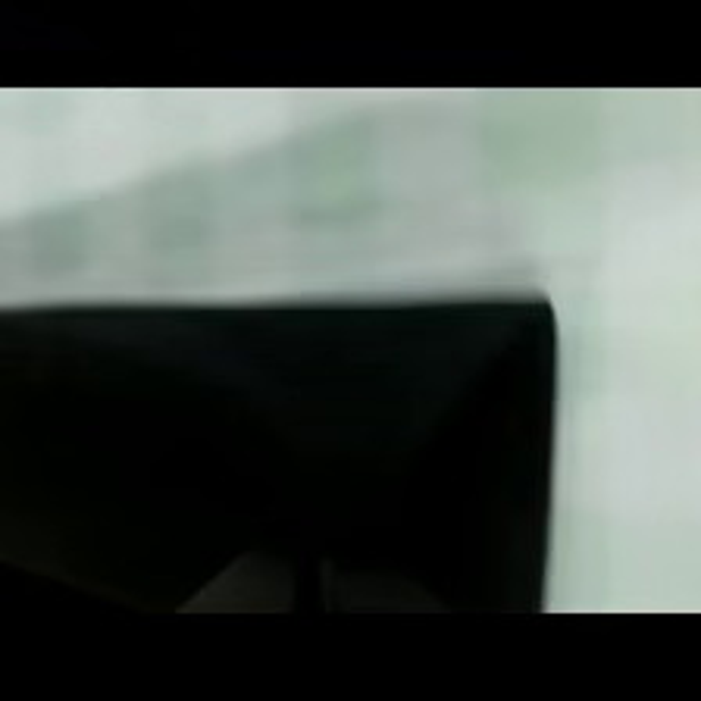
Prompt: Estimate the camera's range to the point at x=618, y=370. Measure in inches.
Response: I'd say 9.5 in.

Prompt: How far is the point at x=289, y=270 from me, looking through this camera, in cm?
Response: Estimated at 29.8 cm.

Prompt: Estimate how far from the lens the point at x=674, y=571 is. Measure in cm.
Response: 24.2 cm from the camera.

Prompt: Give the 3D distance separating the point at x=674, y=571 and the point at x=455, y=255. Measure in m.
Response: Around 0.131 m.

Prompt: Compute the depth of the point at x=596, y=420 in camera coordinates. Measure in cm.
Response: Approximately 24.6 cm.

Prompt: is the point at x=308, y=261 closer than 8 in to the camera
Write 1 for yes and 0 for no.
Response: 0

